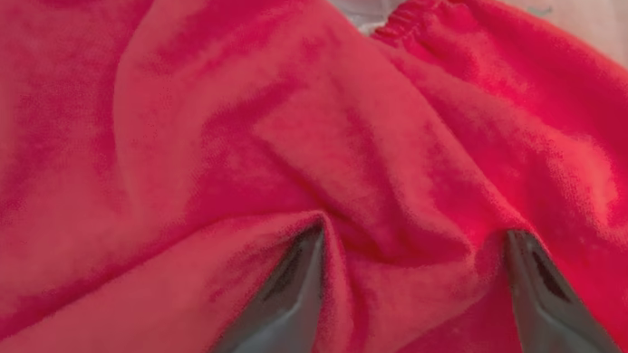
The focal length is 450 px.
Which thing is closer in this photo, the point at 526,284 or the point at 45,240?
the point at 526,284

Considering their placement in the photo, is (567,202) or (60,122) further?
(60,122)

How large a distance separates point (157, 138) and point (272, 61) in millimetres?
31

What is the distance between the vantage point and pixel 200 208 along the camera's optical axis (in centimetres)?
10.8

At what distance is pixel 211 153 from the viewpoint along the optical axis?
4.22 inches

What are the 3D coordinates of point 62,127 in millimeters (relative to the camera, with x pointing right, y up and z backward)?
(-55, 11, -112)

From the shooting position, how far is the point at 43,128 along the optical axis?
0.365ft

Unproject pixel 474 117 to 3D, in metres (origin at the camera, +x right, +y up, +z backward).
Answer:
(0.038, 0.014, -0.102)

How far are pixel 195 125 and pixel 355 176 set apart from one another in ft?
0.122

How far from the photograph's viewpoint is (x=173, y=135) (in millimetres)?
107

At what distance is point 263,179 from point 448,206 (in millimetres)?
43

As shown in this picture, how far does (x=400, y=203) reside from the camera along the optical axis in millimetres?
97

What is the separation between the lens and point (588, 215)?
0.292 ft

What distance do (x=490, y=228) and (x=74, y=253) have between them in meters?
0.093

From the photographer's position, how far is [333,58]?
0.339ft

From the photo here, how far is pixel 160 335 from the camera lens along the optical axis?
9.8cm
